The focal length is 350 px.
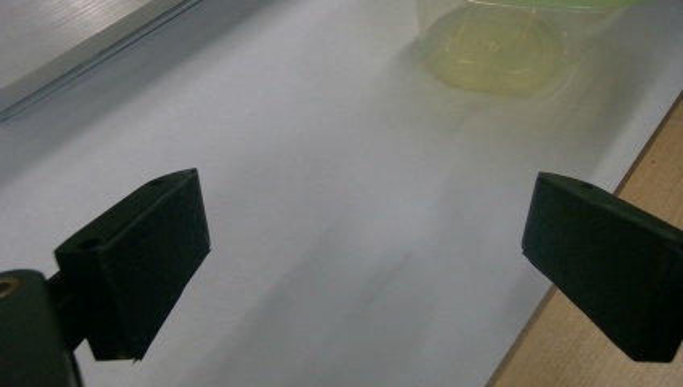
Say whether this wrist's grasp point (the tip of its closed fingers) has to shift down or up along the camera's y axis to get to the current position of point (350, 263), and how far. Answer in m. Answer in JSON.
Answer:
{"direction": "down", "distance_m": 0.025}

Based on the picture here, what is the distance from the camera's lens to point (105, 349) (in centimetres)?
6.7

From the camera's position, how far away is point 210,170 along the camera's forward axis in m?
0.160

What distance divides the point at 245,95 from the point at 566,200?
0.153 m

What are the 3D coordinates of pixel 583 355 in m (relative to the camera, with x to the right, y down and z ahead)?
(0.079, 0.053, 0.113)

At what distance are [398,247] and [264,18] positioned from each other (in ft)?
0.534

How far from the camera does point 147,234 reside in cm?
7.3

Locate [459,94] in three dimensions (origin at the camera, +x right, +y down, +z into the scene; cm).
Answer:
(5.8, -4.9, 17.2)

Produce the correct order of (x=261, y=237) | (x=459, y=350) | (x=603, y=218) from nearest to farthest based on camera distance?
(x=603, y=218) < (x=459, y=350) < (x=261, y=237)

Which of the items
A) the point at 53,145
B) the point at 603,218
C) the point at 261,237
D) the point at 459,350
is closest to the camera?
the point at 603,218

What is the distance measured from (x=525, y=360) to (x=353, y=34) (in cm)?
17.7

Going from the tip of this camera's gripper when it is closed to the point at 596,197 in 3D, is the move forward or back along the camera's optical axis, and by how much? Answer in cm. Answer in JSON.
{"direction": "back", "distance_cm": 3.9}

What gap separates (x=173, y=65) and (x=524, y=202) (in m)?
0.194

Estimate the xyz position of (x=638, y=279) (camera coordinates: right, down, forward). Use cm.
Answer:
(5.3, 1.5, 6.2)

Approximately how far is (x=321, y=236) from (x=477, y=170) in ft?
0.239

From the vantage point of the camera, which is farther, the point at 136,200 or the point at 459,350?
the point at 459,350

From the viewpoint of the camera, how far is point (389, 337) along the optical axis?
12.0 cm

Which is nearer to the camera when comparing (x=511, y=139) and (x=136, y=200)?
(x=136, y=200)

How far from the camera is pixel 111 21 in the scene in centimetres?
19.6

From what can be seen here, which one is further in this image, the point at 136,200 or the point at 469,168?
the point at 469,168

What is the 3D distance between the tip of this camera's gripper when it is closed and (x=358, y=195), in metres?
0.037

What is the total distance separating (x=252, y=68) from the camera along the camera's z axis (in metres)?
0.191

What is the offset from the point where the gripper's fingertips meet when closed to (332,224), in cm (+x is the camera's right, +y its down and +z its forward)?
(-1.4, 1.1, 3.1)

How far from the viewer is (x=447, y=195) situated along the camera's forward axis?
14.5 centimetres

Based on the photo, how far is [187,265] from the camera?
0.088 metres

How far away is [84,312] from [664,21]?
27.6cm

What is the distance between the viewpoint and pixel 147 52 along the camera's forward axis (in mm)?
204
